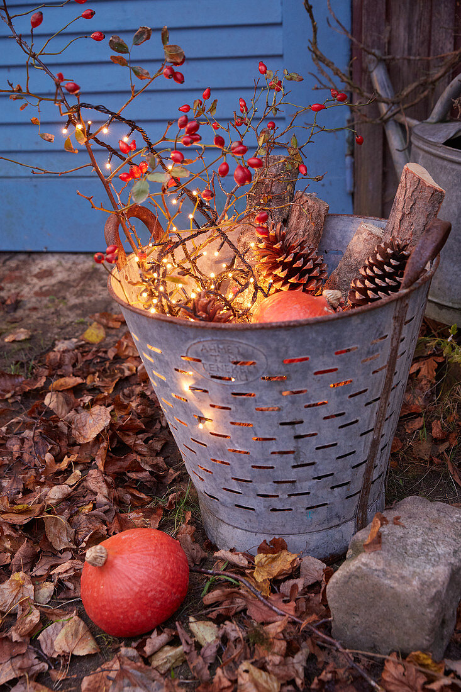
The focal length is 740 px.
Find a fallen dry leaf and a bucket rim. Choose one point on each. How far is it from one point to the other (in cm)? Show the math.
Fallen dry leaf: pixel (274, 565), depth ≈ 100.2 cm
Bucket rim: pixel (273, 324), depth ≈ 80.9 cm
Difference in the image plane ≈ 31.9 cm
Depth difference = 100.2 − 80.9 = 19.3 cm
Distance = √(difference in the image plane² + depth difference²) = √(31.9² + 19.3²) = 37.3 cm
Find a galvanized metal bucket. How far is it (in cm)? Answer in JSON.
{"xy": [283, 411], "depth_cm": 87.5}
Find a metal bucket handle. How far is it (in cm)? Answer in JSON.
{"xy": [129, 214], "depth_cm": 101.5}
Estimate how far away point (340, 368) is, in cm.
85.9
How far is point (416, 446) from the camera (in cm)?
125.5
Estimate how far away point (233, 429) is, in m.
0.906
